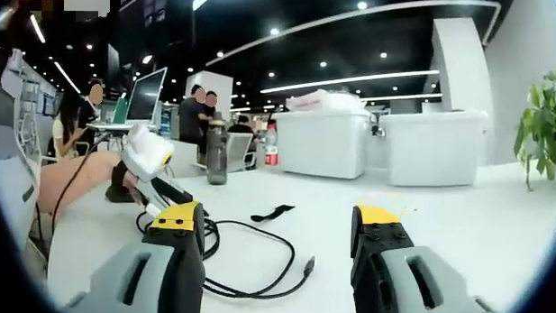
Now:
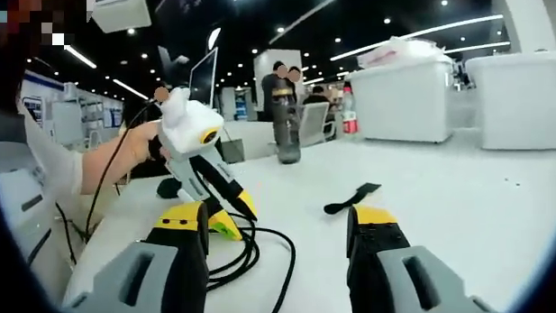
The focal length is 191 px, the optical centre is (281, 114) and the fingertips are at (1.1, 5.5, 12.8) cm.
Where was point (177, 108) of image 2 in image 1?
[144, 139]
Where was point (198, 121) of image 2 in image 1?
[159, 148]
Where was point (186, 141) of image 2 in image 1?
[153, 165]
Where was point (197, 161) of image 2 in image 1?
[155, 181]
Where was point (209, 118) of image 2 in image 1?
[165, 145]
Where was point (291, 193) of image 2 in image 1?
[222, 207]
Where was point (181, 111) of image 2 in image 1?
[147, 141]
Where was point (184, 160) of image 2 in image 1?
[148, 181]
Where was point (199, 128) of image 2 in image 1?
[160, 154]
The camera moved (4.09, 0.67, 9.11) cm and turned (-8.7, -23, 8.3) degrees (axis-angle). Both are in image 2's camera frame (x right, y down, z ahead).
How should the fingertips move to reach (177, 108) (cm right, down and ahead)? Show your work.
In image 1: (144, 139)
Lens distortion: too large to triangulate
Depth by eye ~ 20.3 cm
Right of the camera ~ -12.4 cm
Down from the camera ~ -0.7 cm
Offset = (right, down, depth) - fingertips = (-12.4, -0.7, 20.3) - (1.1, 5.5, 12.8) = (-13.5, -6.2, 7.5) cm
Between the fingers? no
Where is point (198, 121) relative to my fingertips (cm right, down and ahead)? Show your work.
In image 1: (159, 148)
Lens distortion: too large to triangulate
Depth by eye ~ 21.7 cm
Right of the camera ~ -10.1 cm
Down from the camera ~ 0.8 cm
Offset = (right, down, depth) - fingertips = (-10.1, 0.8, 21.7) - (1.1, 5.5, 12.8) = (-11.2, -4.7, 8.9) cm
Between the fingers? no
